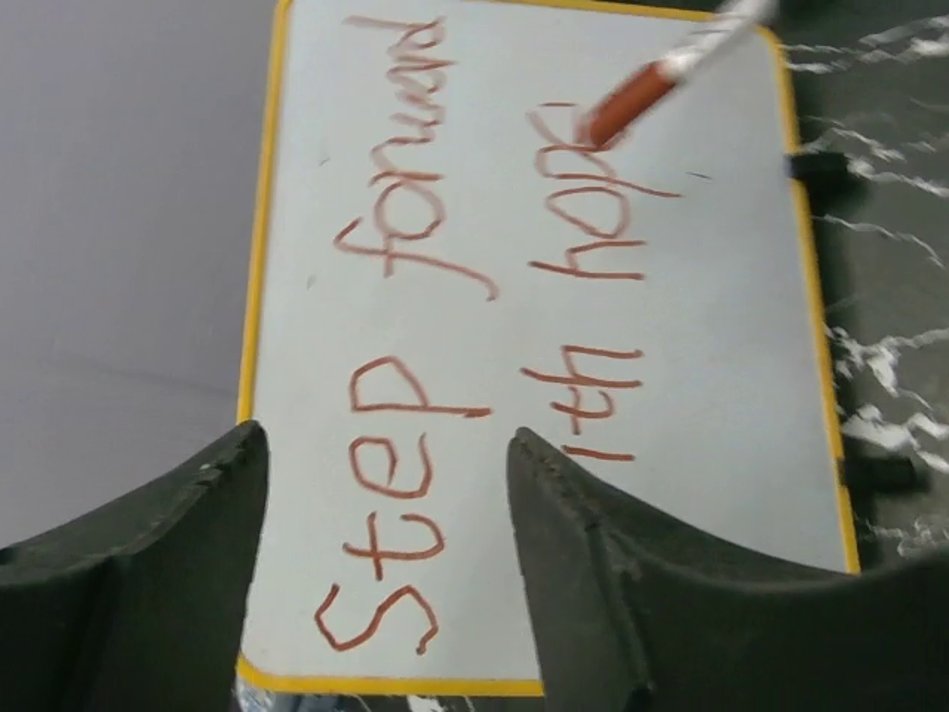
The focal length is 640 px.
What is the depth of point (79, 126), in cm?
56.0
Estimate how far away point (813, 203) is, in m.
0.349
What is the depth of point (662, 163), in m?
0.327
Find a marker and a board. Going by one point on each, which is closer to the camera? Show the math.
Marker: pixel (687, 52), depth ~ 18.8 cm
Board: pixel (509, 281), depth ~ 30.5 cm
Comparison: 18.8 < 30.5
Answer: marker
